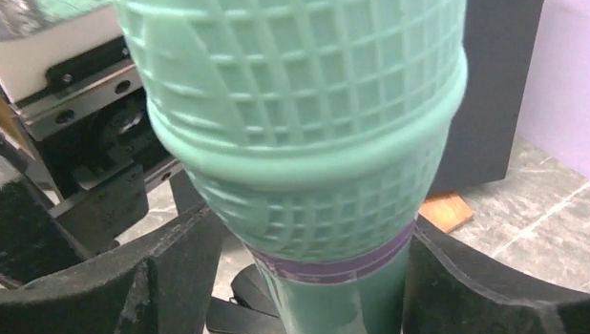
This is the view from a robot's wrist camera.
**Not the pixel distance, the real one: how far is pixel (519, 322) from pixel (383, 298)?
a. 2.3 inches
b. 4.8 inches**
a.

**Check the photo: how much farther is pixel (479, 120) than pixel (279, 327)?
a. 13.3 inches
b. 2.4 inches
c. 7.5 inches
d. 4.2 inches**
a.

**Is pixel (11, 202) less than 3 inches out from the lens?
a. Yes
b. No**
b.

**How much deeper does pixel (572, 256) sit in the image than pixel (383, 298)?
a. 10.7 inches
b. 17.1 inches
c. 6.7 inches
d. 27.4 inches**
b.

